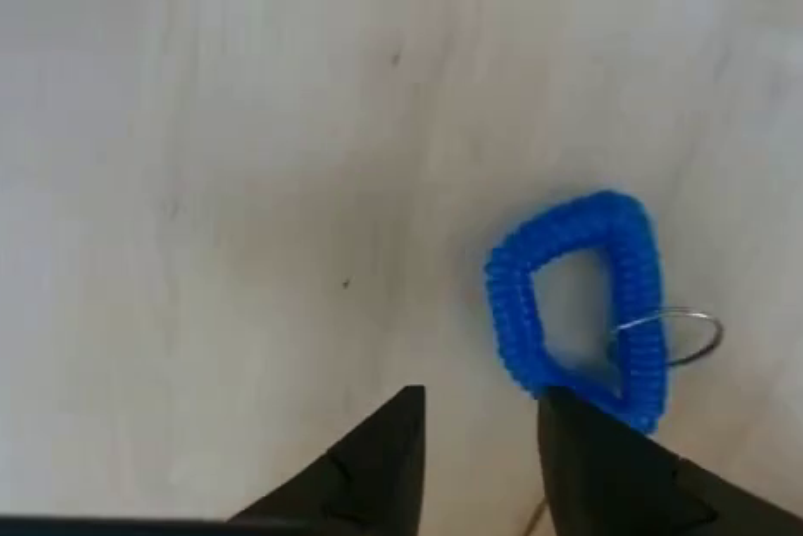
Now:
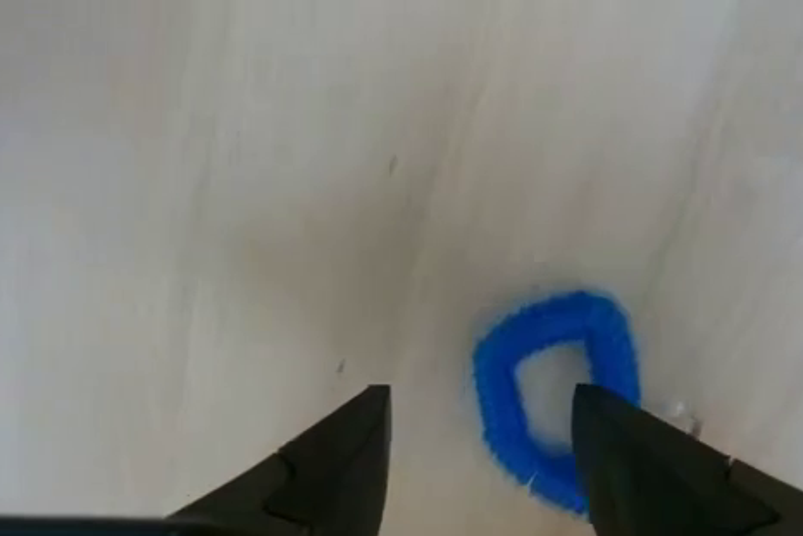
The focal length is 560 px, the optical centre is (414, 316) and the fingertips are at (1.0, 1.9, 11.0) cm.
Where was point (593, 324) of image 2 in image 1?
[612, 230]
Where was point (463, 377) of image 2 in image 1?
[476, 285]
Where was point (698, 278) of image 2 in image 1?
[724, 177]
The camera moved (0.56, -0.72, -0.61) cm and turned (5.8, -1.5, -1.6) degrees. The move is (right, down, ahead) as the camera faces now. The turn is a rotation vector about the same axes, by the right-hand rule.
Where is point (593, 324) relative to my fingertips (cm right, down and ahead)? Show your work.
Match in image 1: (612, 230)
Lens distortion: small
Corrected for the turn = (612, 230) rotated by (-5.8, 1.5, 1.6) degrees = (628, 293)
Parallax in x = 628 - 593 = 35 px
Pixels from centre = 628 - 414 = 214 px
Depth = (focal length * move right - pixels from centre * move ahead) / parallax = (560 * 0.56 - 214 * (-0.61)) / 35 = (313.6 - (-130.54)) / 35 = 444.14 / 35 = 12.7 cm
Right of the camera = (x - centre x) * depth / focal length = (593 - 414) * 12.7 / 560 = 4.1 cm
Down from the camera = (y - centre y) * depth / focal length = (324 - 316) * 12.7 / 560 = 0.2 cm
From the fingertips = (right, down, depth) - fingertips = (4.1, 0.2, 12.7) - (1.0, 1.9, 11.0) = (3.1, -1.7, 1.7) cm
Is that point where the fingertips would close? no
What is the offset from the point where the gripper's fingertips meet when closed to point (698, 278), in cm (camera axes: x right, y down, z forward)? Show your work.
Match in image 1: (724, 177)
Lens distortion: small
Corrected for the turn = (724, 177) rotated by (-5.8, 1.5, 1.6) degrees = (740, 243)
Parallax in x = 740 - 698 = 42 px
Pixels from centre = 740 - 414 = 326 px
Depth = (focal length * move right - pixels from centre * move ahead) / parallax = (560 * 0.56 - 326 * (-0.61)) / 42 = (313.6 - (-198.86)) / 42 = 512.46 / 42 = 12.2 cm
Right of the camera = (x - centre x) * depth / focal length = (698 - 414) * 12.2 / 560 = 6.2 cm
Down from the camera = (y - centre y) * depth / focal length = (278 - 316) * 12.2 / 560 = -0.8 cm
From the fingertips = (right, down, depth) - fingertips = (6.2, -0.8, 12.2) - (1.0, 1.9, 11.0) = (5.2, -2.7, 1.2) cm
Is that point where the fingertips would close? no
